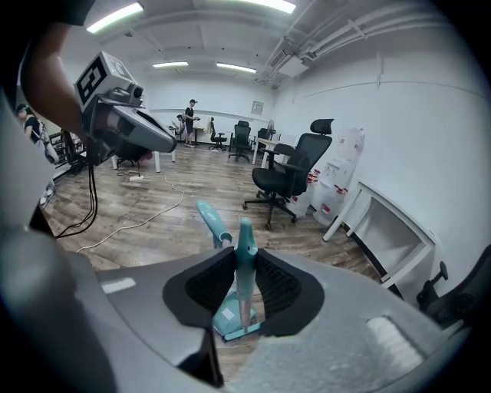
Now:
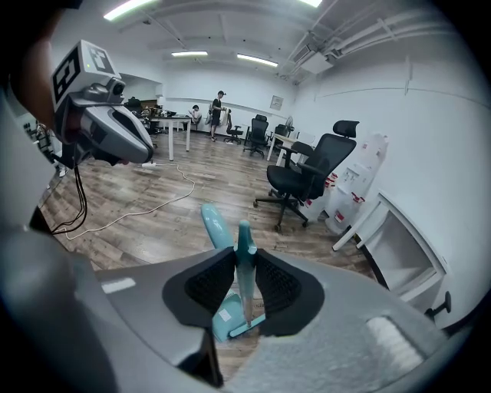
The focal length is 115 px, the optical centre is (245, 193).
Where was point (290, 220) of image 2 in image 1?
[279, 218]
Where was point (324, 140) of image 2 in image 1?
[303, 139]
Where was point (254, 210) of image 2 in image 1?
[244, 212]
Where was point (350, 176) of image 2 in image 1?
[332, 170]
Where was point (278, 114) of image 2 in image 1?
[259, 119]
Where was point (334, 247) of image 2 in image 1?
[324, 238]
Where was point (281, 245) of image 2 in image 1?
[273, 241]
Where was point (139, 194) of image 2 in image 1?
[129, 208]
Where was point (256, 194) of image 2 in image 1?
[244, 197]
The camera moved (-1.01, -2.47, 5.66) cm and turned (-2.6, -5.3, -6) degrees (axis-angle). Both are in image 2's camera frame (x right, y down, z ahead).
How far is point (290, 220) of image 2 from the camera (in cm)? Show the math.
Same point in image 1: (279, 218)
Lens distortion: small
Corrected for the turn = (279, 218) rotated by (2.6, 5.3, 6) degrees = (288, 217)
Parallax in y = 217 - 220 = -3 px, too small to triangulate
Estimated depth: about 126.2 cm
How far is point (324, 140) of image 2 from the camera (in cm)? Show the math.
Same point in image 1: (303, 139)
Lens distortion: too large to triangulate
Estimated depth: about 107.8 cm
